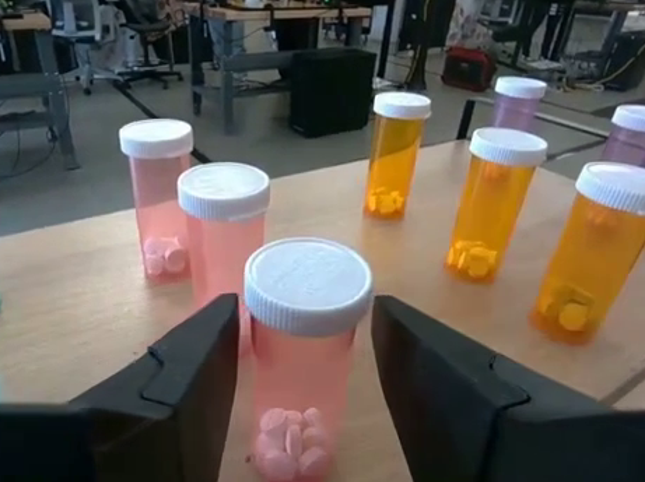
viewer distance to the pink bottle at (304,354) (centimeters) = 9.2
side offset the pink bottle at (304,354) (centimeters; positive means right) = -0.4
